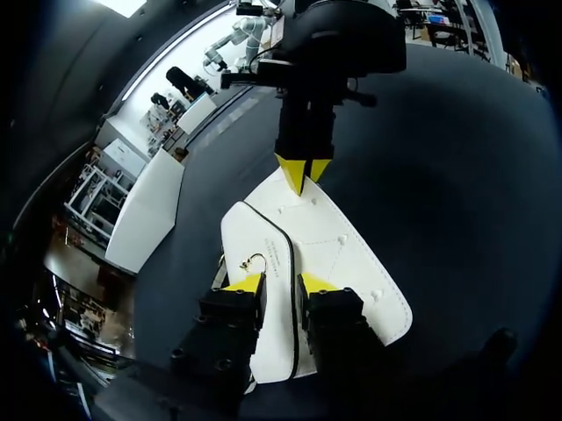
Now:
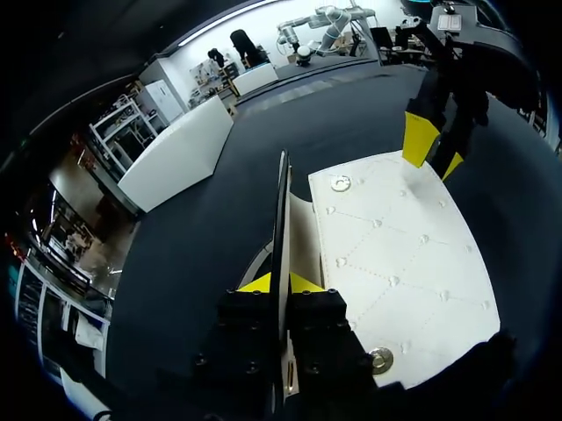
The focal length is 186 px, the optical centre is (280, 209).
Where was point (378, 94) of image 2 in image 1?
hidden
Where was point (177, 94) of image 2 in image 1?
[135, 147]
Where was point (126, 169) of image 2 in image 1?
[110, 236]
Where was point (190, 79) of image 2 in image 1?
[143, 129]
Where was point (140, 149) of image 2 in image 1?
[117, 212]
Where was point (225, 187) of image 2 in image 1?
[185, 234]
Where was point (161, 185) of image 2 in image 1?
[139, 247]
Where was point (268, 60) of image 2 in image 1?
[207, 88]
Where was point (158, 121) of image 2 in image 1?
[126, 180]
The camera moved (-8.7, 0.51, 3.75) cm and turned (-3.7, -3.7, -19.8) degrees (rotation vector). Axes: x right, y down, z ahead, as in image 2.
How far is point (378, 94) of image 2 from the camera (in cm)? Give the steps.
In image 1: hidden, so can't triangulate
Depth ≈ 41.8 cm
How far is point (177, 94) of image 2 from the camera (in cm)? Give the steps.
In image 1: (135, 147)
Lens distortion: too large to triangulate
Depth ≈ 397.5 cm
